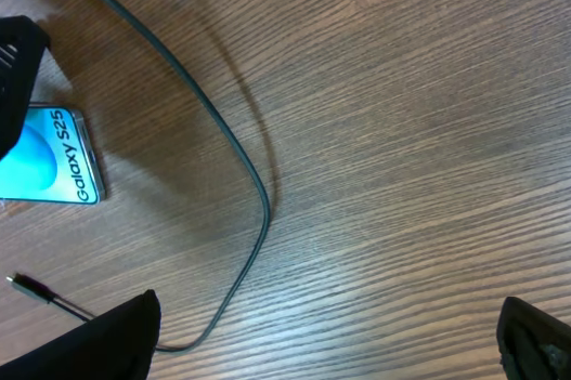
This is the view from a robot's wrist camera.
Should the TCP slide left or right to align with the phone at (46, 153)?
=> left
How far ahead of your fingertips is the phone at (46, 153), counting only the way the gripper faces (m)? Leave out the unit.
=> 0.148
